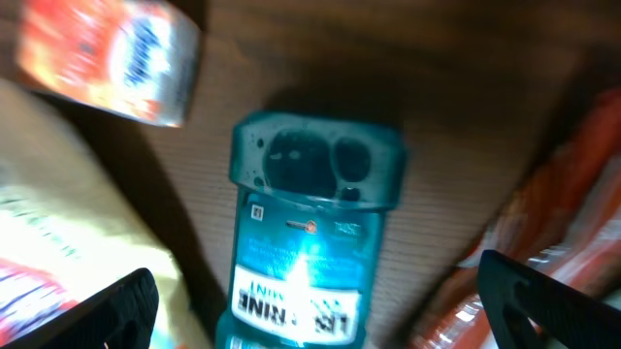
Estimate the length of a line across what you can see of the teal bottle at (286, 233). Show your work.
True size ≈ 6.3 cm
Opposite edges: (236, 229), (380, 241)
Apparent size = √((380 − 236)² + (241 − 229)²) = 144 px
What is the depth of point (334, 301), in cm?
13.2
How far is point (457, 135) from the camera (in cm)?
14.8
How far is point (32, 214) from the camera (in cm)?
12.6
